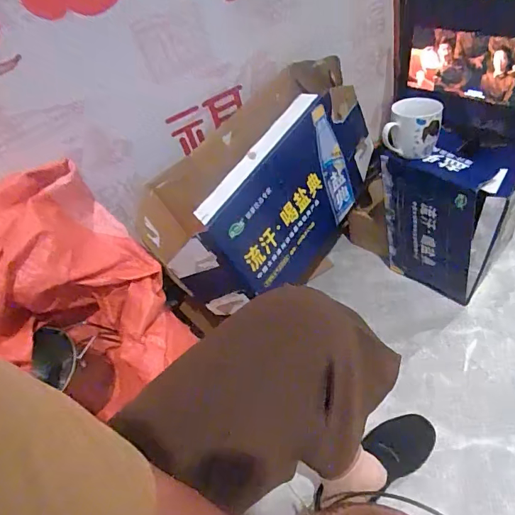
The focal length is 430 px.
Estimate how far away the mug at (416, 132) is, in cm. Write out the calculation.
Endpoints: (383, 128), (441, 128)
Physical size ≈ 10.3 cm
Size in pixels = 441 − 383 = 58 px
Depth = focal length × physical size ÷ size in pixels = 430 × 10.3 ÷ 58 = 76.4 cm
